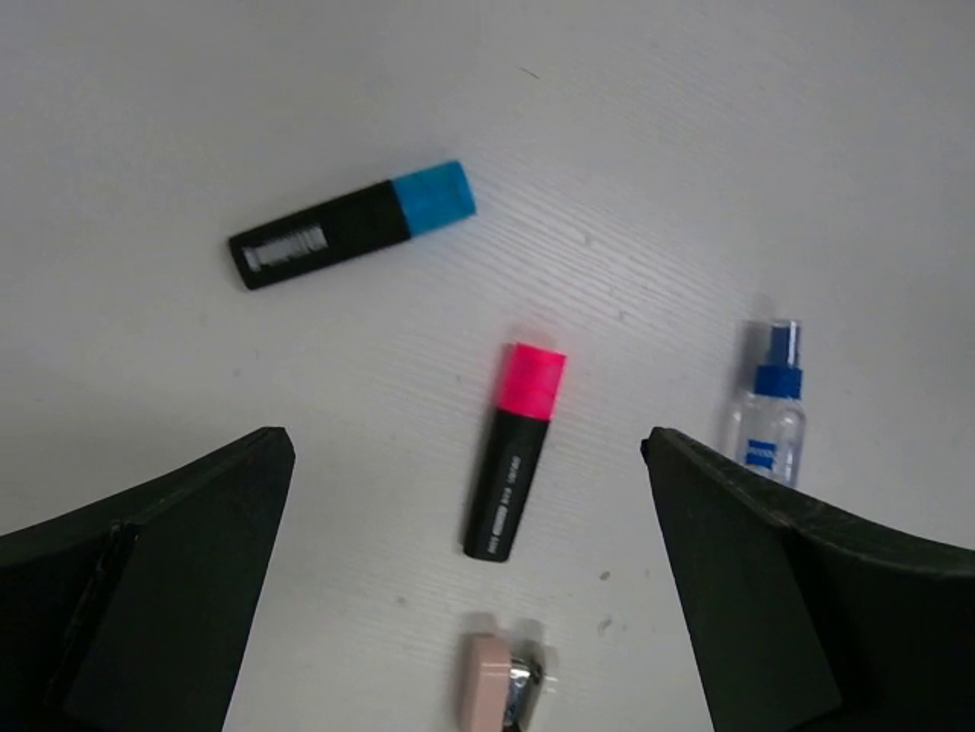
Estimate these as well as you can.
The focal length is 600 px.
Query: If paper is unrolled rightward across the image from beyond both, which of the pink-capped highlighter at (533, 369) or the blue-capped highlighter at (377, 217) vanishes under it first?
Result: The blue-capped highlighter
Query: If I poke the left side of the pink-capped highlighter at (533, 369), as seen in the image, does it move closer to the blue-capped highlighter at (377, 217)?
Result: No
